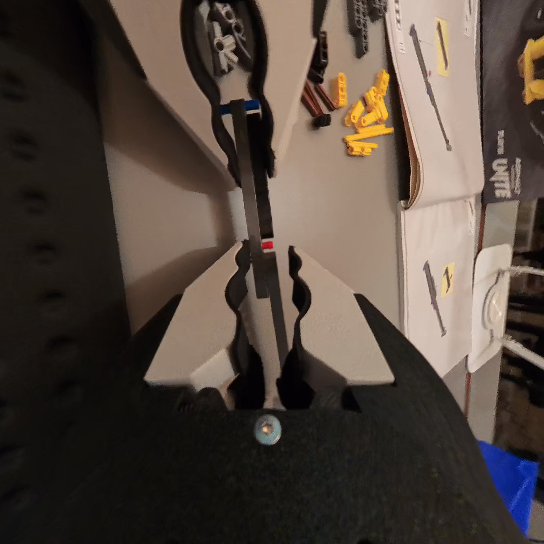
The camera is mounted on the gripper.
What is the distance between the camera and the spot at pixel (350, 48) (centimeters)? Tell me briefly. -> Roughly 19.9 centimetres.
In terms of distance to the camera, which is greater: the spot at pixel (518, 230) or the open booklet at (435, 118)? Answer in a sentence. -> I'd go with the spot at pixel (518, 230).
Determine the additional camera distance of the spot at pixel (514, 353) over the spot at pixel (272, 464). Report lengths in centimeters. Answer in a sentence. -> Depth difference is 199.9 centimetres.
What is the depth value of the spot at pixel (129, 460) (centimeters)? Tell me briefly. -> About 4.5 centimetres.
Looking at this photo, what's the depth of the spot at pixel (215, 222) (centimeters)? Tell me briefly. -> 15.6 centimetres from the camera.
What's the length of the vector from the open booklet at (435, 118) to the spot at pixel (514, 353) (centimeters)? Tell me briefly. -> Around 281.3 centimetres.
